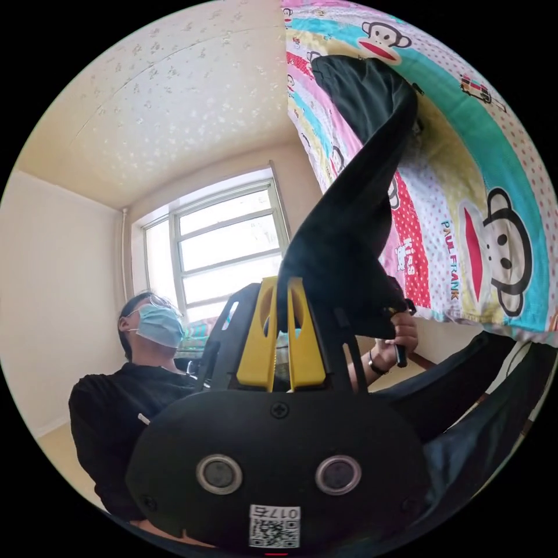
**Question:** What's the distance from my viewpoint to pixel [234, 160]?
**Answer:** around 163.3 cm

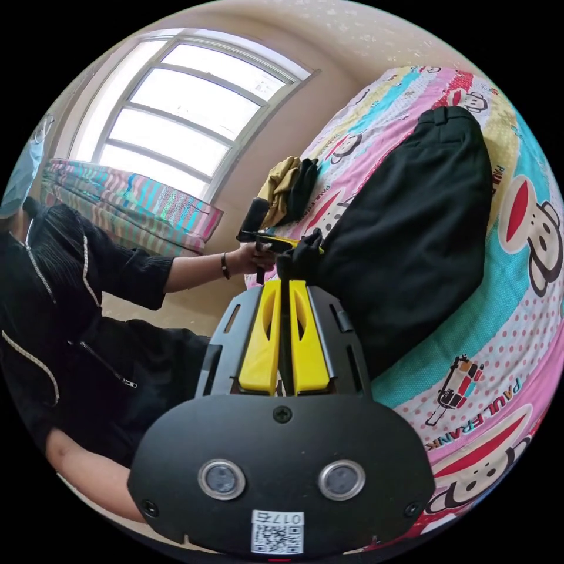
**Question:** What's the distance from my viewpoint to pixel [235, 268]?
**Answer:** around 39.1 cm

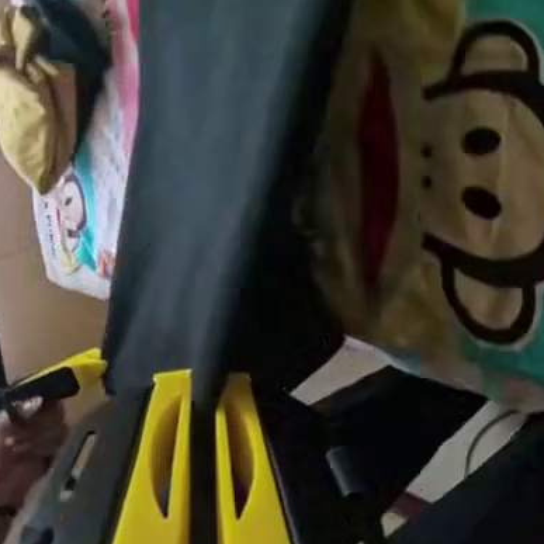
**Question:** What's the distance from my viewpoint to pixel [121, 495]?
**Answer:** around 6.7 cm

